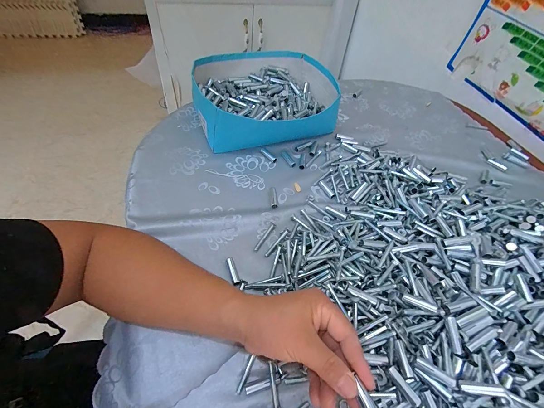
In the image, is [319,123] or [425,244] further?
[319,123]

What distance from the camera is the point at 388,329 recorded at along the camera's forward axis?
31.2 cm

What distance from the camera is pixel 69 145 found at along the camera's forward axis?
4.731ft

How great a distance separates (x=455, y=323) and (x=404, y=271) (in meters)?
0.08

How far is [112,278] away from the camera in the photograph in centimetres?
28.2

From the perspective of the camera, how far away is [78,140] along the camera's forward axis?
4.956 ft

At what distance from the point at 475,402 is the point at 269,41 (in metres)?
1.28

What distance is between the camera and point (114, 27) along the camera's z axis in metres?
2.19

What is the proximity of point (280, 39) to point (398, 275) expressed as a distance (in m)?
1.14

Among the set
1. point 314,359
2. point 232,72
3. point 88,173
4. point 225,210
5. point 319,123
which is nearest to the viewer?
point 314,359

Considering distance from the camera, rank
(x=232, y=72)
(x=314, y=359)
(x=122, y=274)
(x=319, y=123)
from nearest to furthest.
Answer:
(x=314, y=359), (x=122, y=274), (x=319, y=123), (x=232, y=72)

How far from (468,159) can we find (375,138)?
21.0cm

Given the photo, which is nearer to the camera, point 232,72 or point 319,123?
point 319,123

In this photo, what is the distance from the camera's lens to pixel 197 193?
1.468 feet

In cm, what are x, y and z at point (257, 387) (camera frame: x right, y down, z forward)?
(-1.6, 20.1, 28.5)

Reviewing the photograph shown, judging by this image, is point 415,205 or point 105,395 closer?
point 105,395

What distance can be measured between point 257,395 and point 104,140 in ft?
5.55

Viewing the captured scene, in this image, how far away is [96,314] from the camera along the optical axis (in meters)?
1.01

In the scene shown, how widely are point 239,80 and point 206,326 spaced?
0.54 metres

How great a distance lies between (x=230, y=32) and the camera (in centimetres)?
113.8

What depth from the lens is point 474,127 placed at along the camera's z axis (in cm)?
65.7

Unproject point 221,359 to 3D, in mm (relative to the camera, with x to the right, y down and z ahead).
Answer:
(-59, 181, 303)

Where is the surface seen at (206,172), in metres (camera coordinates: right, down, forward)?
(-0.122, -0.058, 0.480)
